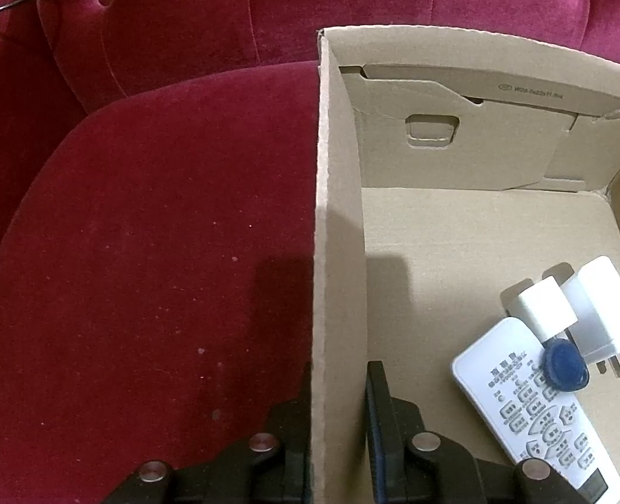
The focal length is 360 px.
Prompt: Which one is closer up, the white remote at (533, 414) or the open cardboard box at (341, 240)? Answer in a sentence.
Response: The nearer to the camera, of the white remote at (533, 414) and the open cardboard box at (341, 240), is the open cardboard box.

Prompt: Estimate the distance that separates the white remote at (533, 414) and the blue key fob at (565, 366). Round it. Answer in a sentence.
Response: The white remote at (533, 414) and the blue key fob at (565, 366) sit about 0.03 metres from each other.

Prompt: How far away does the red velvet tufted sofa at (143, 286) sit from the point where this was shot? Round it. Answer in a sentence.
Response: The distance between the lens and the red velvet tufted sofa at (143, 286) is 0.23 metres.

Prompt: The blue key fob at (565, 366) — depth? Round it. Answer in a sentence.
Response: The blue key fob at (565, 366) is at a depth of 0.14 metres.

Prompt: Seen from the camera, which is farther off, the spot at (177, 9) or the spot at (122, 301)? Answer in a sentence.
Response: Between the spot at (177, 9) and the spot at (122, 301), the one lying at greater depth is the spot at (177, 9).

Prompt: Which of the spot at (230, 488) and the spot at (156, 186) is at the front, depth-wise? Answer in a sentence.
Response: Of the spot at (230, 488) and the spot at (156, 186), the one in front from the camera's view is the spot at (230, 488).

